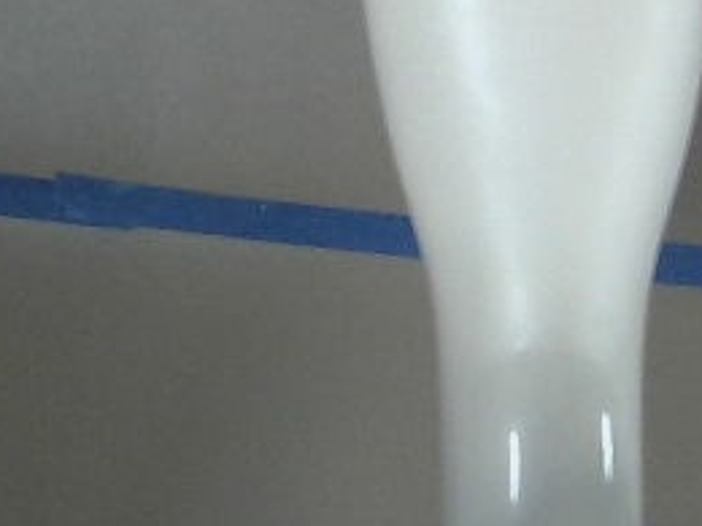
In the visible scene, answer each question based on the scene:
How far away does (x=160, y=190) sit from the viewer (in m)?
0.271

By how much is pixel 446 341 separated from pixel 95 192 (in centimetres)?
13.8

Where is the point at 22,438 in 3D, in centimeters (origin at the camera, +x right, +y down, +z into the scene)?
(-7.5, 4.0, 29.9)

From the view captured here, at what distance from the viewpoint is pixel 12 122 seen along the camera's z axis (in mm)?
268

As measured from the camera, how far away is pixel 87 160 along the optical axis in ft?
0.886

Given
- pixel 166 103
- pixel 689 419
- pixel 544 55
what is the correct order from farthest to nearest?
1. pixel 689 419
2. pixel 166 103
3. pixel 544 55

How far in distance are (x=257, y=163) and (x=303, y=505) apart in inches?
3.36

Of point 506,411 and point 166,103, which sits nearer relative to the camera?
point 506,411

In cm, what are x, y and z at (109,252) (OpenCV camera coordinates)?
(-5.2, -0.3, 27.8)

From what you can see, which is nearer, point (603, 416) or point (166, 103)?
point (603, 416)

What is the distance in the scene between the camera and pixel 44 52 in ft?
0.857

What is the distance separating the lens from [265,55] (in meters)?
0.257

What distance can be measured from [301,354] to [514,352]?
0.143 m

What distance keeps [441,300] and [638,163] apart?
0.098 feet

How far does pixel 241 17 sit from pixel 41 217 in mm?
63

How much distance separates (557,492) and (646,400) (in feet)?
0.482

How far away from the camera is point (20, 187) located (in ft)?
0.898

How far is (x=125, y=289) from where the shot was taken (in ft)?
0.924

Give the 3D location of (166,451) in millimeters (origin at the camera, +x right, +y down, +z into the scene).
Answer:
(-42, 43, 297)

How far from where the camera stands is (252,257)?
0.276 m

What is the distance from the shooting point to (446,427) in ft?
0.513

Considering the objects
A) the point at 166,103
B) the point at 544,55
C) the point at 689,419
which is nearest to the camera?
the point at 544,55

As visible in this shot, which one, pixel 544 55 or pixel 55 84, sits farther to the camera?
pixel 55 84
